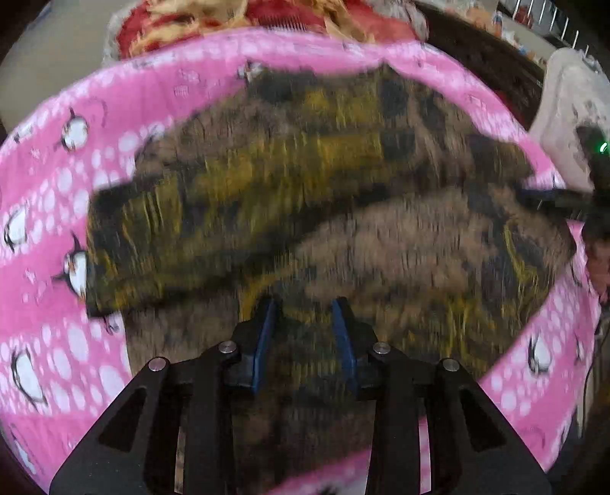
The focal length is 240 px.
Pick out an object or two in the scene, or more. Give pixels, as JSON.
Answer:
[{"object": "pink penguin-print blanket", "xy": [50, 213]}]

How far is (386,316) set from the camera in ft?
0.377

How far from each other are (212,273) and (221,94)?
0.151m

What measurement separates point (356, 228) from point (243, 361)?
9.5 centimetres

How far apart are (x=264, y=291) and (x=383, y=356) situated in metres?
0.066

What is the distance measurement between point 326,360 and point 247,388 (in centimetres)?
5.0

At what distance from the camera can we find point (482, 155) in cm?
18.5

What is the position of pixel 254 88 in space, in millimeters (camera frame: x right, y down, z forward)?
(-39, -131, 157)

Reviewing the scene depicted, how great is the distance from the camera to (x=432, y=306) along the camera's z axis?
11.7 cm

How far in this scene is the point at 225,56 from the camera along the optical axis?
0.166 meters

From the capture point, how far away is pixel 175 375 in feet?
0.213

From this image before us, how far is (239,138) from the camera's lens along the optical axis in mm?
148

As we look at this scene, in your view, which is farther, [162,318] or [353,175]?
[353,175]

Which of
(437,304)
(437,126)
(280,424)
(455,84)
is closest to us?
(280,424)

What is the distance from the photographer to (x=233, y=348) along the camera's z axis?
7.6 cm

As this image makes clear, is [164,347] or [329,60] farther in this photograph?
[329,60]

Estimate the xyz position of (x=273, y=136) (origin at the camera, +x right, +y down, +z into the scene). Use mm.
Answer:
(-20, -78, 150)

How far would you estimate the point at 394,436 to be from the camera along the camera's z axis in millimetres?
42
